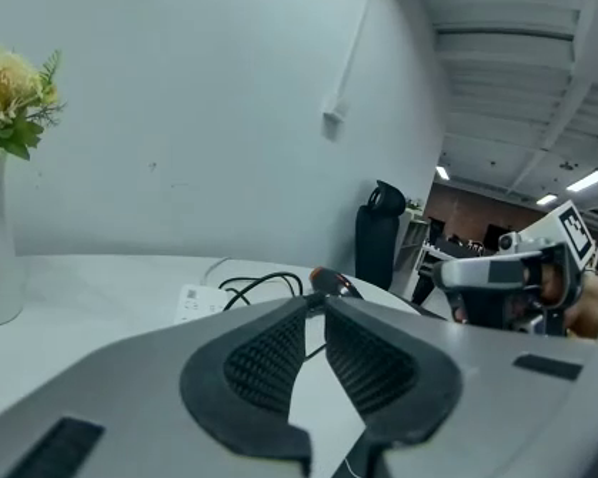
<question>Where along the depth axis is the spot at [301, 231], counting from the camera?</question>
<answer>~87.8 centimeters</answer>
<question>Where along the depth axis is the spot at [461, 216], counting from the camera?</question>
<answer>~444.5 centimeters</answer>
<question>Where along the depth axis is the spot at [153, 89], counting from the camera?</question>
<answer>~35.8 centimeters</answer>
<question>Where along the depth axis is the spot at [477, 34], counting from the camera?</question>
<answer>~87.0 centimeters</answer>
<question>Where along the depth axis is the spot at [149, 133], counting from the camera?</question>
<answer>~40.0 centimeters</answer>
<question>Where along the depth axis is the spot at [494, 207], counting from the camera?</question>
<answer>~393.0 centimeters</answer>
